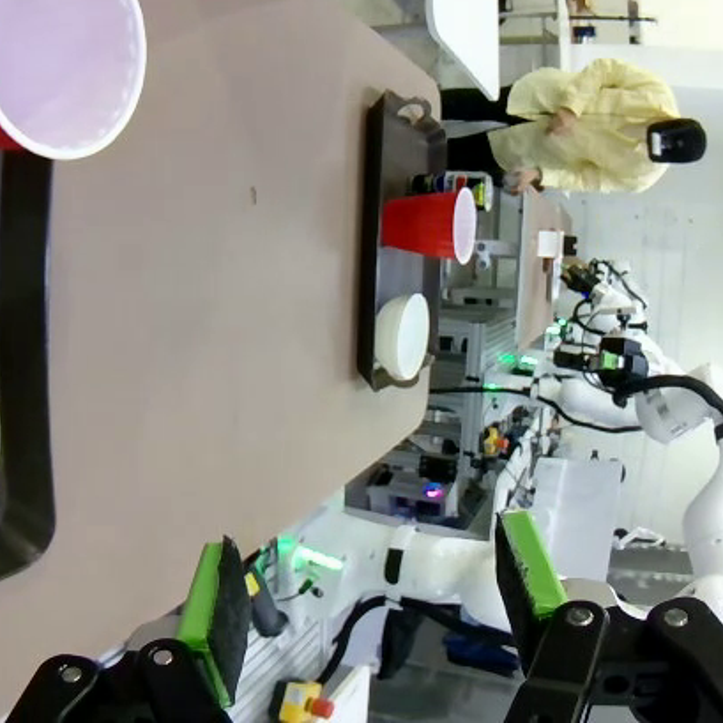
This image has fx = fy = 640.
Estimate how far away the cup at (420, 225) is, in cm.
86.5
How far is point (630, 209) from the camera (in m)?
4.327
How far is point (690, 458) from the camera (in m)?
3.844
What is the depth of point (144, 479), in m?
0.461
